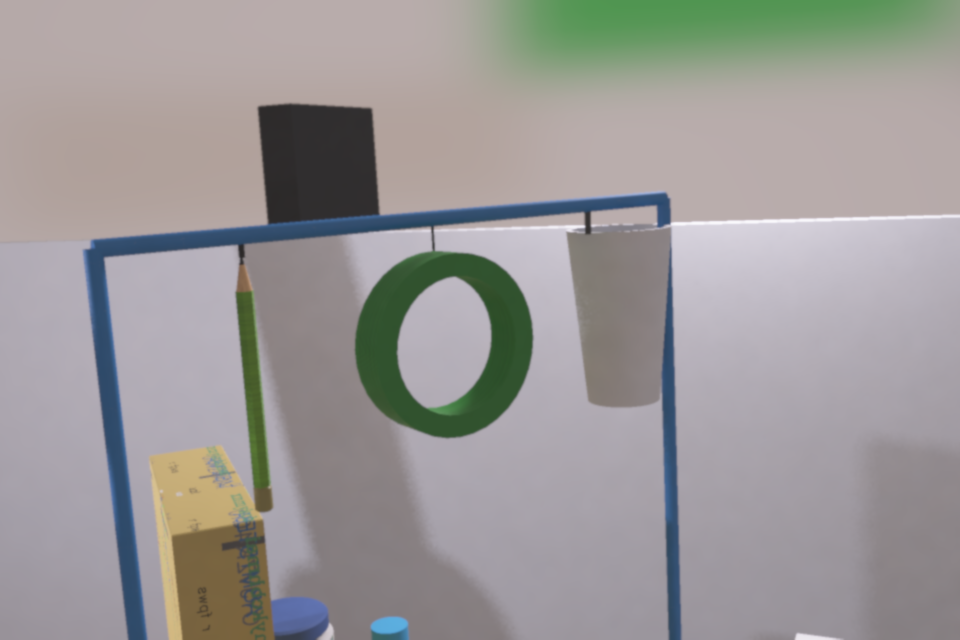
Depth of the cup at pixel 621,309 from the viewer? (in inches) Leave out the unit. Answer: 24.5
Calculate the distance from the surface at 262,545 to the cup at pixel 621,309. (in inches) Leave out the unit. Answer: 10.4
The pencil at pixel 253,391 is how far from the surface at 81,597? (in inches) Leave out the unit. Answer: 45.6
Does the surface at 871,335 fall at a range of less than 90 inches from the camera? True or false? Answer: True.
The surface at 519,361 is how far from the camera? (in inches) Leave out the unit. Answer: 22.5
